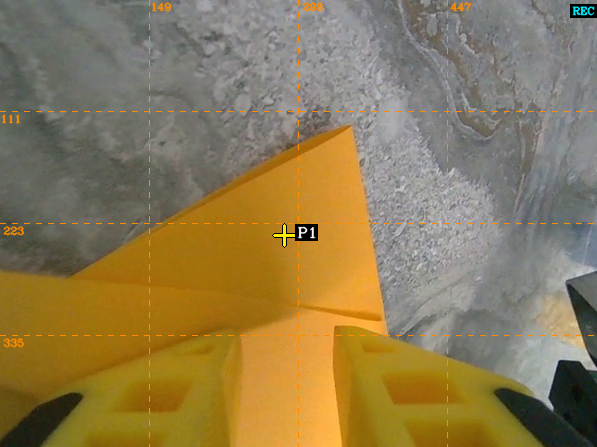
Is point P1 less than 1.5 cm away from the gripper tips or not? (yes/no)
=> no
